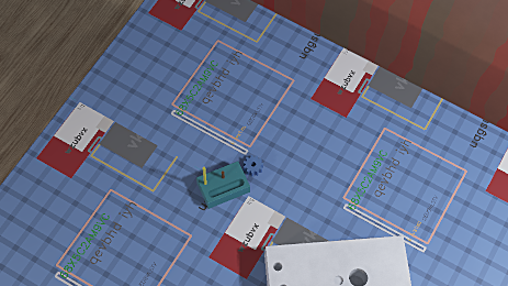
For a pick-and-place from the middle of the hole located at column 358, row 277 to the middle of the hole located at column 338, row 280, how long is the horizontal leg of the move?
2.9 centimeters

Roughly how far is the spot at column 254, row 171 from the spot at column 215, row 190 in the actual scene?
6.8 centimeters

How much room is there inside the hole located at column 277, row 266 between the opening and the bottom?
1.8 centimeters

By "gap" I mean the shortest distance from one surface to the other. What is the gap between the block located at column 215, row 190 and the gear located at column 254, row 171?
0.6 centimeters

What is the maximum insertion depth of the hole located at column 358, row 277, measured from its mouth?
3.6 centimeters

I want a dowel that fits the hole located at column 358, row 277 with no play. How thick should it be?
2.7 centimeters

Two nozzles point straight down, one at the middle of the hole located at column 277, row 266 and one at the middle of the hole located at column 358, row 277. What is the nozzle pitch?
11.6 centimeters

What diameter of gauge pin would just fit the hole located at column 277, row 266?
1.3 centimeters

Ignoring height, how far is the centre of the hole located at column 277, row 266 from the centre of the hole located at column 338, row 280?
8.9 centimeters

